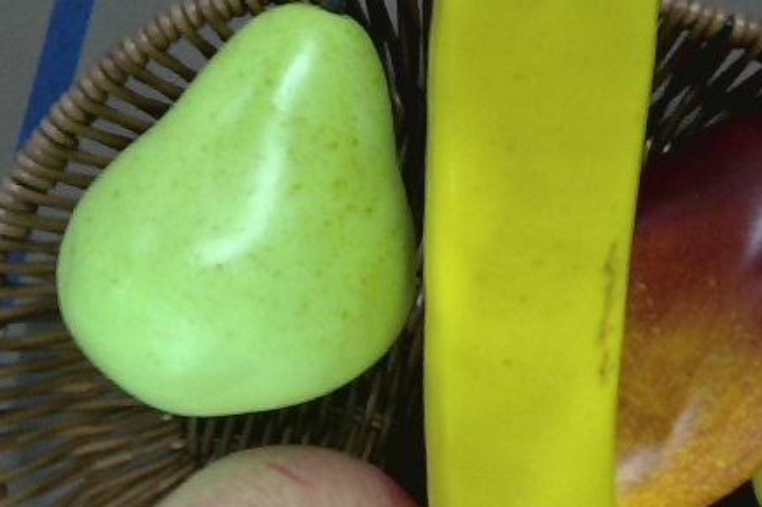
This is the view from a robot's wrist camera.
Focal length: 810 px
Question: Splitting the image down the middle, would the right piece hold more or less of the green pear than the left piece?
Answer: less

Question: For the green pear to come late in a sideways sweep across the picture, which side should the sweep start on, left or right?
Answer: right

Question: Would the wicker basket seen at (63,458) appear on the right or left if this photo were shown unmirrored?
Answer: left

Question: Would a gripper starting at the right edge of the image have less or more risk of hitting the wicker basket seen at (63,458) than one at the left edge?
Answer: less

